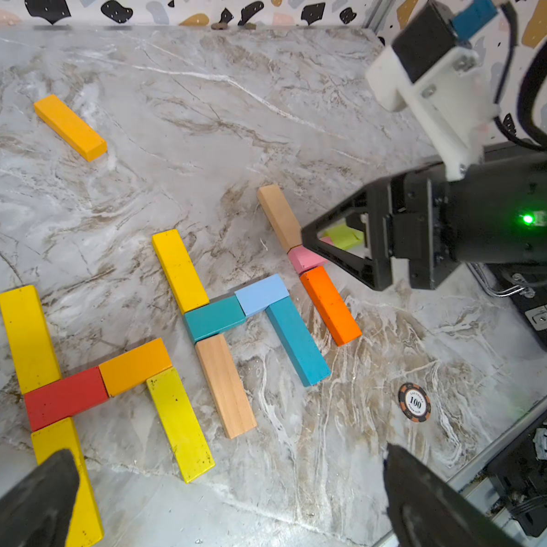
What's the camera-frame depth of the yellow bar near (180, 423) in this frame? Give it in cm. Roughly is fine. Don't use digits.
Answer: Twenty-eight centimetres.
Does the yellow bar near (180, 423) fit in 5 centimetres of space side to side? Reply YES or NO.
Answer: YES.
